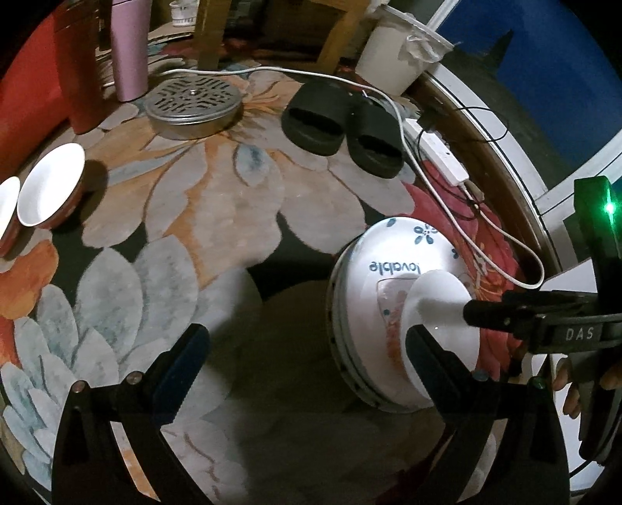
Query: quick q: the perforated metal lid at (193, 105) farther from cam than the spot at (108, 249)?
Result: yes
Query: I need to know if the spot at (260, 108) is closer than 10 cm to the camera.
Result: no
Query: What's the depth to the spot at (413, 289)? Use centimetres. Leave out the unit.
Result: 17
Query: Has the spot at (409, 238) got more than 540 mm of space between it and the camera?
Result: no
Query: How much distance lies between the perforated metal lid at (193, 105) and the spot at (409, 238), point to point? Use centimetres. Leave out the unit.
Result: 31
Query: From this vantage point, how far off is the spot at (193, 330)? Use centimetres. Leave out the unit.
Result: 10
